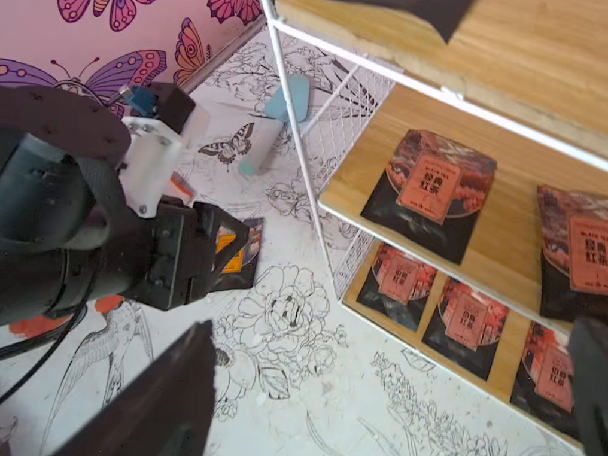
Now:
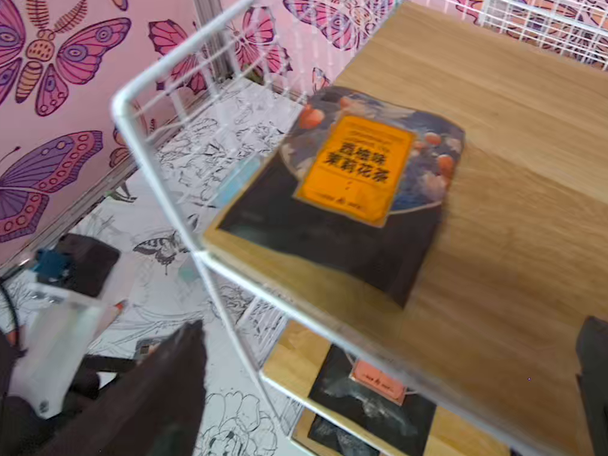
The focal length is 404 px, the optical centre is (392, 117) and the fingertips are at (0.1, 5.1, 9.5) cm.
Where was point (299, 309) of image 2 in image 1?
[357, 49]
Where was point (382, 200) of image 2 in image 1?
out of view
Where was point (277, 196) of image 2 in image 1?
out of view
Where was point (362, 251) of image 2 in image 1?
out of view
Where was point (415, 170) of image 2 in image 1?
out of view
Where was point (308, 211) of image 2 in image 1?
out of view
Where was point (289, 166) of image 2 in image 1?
out of view
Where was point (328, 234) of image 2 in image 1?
out of view
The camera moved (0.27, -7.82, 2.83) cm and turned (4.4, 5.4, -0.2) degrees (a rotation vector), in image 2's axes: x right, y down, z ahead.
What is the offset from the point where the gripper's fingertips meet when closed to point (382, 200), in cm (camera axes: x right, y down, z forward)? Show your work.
Same point in image 1: out of view, so can't triangulate
Depth ≈ 16.1 cm
Right of the camera ≈ -0.4 cm
Down from the camera ≈ 3.1 cm
Offset = (right, down, depth) − fingertips = (-0.4, 3.1, 16.1) − (0.1, 5.1, 9.5) = (-0.5, -2.0, 6.6) cm
Would closing now pinch that exact spot? no
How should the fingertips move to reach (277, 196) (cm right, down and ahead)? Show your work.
Same point in image 1: out of view, so can't triangulate
Depth ≈ 15.9 cm
Right of the camera ≈ -4.5 cm
Down from the camera ≈ 2.9 cm
Offset = (right, down, depth) − fingertips = (-4.5, 2.9, 15.9) − (0.1, 5.1, 9.5) = (-4.6, -2.2, 6.4) cm
Would closing now pinch that exact spot? no
